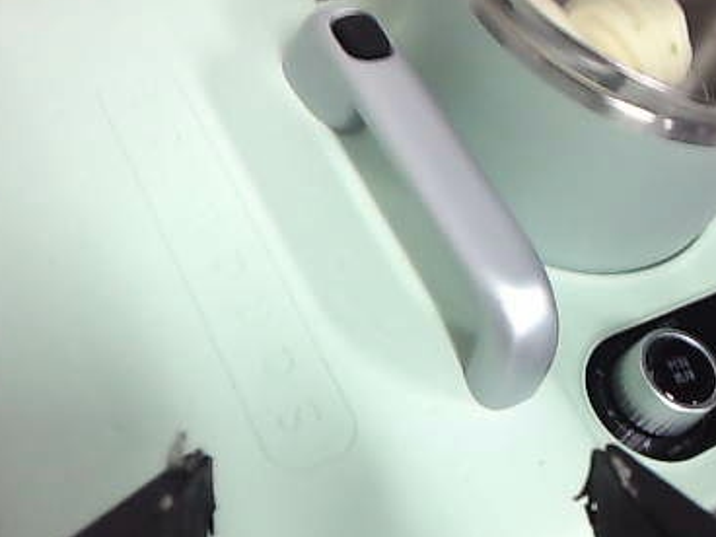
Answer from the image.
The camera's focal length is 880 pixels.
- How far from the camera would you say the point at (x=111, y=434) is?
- Close to 235 mm.
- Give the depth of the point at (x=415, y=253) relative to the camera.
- Somewhere near 286 mm.
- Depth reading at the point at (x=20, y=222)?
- Approximately 263 mm.
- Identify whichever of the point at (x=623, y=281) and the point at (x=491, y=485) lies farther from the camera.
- Probably the point at (x=623, y=281).
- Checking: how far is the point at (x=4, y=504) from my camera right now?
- About 222 mm from the camera.
